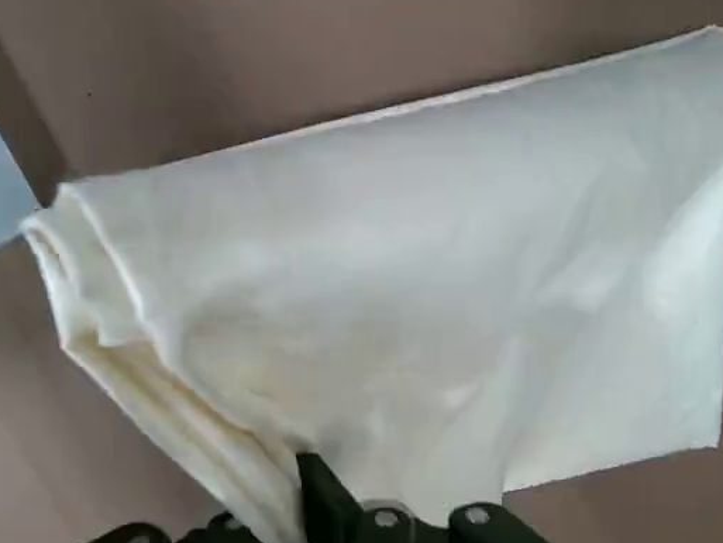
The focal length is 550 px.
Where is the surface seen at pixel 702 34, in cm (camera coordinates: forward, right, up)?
(28.7, 17.3, 12.1)

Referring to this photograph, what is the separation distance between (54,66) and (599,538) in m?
0.517

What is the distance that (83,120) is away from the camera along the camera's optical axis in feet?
1.258

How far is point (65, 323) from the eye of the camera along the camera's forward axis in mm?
146

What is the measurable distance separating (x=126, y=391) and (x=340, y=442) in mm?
95

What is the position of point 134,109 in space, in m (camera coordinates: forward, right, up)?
(0.372, -0.158, 0.113)

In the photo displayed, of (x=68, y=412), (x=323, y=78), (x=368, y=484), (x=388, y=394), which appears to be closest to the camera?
(x=368, y=484)

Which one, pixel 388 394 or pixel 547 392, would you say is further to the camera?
pixel 547 392

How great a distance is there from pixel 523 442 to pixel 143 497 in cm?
36.6

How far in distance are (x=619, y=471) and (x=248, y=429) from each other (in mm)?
323

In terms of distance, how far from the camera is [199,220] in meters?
0.192

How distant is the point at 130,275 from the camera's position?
0.507ft

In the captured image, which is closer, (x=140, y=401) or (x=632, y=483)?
(x=140, y=401)

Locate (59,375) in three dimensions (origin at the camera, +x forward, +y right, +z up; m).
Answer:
(0.468, -0.269, -0.093)

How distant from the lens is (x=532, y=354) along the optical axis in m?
0.302

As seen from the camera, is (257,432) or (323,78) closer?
(257,432)

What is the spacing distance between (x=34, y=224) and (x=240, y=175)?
0.311ft

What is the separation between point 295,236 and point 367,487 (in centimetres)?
10.6

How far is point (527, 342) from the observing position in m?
0.299

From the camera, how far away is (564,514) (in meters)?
0.399

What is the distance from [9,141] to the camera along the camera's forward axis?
1.310 ft

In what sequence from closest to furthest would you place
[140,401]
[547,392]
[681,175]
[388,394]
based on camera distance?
[140,401] → [388,394] → [681,175] → [547,392]

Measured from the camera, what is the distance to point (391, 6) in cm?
31.9
